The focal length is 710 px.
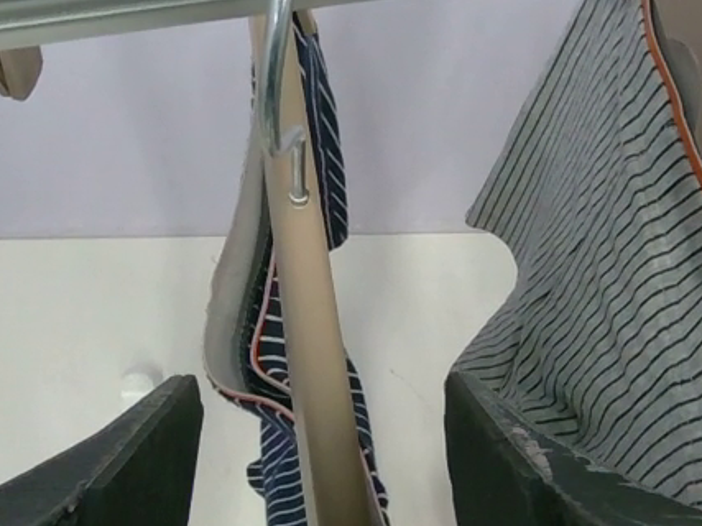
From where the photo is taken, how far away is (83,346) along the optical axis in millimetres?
637

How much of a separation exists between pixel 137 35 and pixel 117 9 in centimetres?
43.5

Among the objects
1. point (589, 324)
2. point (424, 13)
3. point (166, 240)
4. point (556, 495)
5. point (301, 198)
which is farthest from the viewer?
point (166, 240)

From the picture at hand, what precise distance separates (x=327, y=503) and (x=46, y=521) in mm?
66

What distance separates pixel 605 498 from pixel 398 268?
617 mm

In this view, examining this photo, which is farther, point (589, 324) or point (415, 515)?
point (415, 515)

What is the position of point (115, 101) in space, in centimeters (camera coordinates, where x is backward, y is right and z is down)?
(-54.8, -18.2, -12.5)

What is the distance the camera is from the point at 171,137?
58.4 centimetres

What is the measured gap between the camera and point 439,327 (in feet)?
2.190

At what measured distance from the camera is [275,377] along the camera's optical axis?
0.192 meters

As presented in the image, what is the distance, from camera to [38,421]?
59.7 centimetres

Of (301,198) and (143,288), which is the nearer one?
(301,198)

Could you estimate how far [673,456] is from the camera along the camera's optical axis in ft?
0.671

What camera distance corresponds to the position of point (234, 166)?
0.620 m

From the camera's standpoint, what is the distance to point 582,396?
0.267 metres

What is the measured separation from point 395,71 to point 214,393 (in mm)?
311

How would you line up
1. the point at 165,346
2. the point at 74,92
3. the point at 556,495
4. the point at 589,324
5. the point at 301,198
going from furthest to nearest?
the point at 165,346
the point at 74,92
the point at 589,324
the point at 301,198
the point at 556,495

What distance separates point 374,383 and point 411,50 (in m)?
0.286

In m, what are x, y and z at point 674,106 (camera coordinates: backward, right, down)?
(-0.223, 0.099, -0.048)

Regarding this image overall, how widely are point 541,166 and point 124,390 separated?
417 millimetres

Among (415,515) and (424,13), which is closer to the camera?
(424,13)

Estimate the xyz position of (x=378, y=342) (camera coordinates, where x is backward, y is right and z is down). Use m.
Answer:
(-0.656, 0.025, 0.074)

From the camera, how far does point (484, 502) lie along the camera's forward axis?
0.353ft
